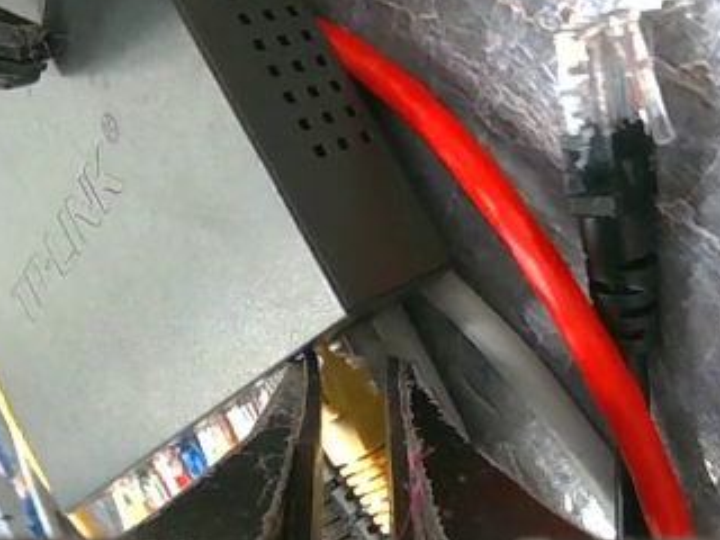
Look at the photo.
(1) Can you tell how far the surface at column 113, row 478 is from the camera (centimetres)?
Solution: Around 20.6 cm.
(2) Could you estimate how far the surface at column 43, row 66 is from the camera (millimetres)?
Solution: The depth is 169 mm.
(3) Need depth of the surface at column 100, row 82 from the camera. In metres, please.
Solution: Depth: 0.158 m.
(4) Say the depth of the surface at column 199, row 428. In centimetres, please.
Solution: The camera is 17.7 cm from the surface at column 199, row 428.
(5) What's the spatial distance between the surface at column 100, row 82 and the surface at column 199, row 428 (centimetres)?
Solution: My estimate is 7.0 cm.
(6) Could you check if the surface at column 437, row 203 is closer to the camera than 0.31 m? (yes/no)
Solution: yes
